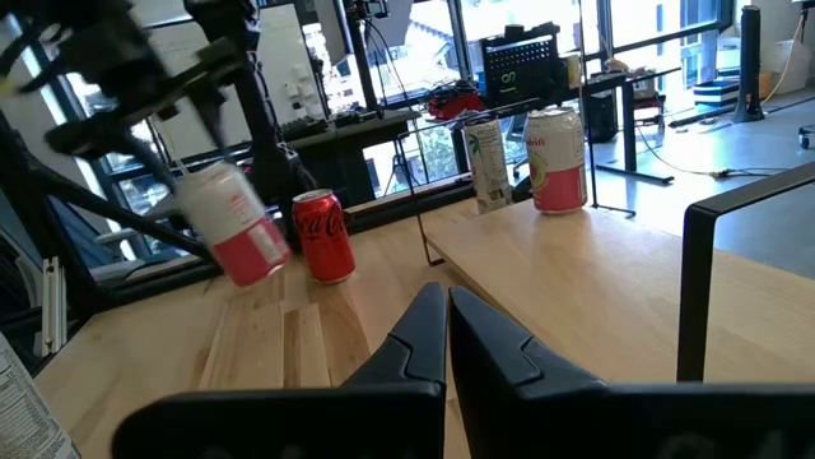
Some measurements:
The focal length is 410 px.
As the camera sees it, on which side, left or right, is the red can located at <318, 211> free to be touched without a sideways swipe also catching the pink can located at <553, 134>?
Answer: left
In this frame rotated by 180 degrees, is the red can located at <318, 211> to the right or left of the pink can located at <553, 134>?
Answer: right
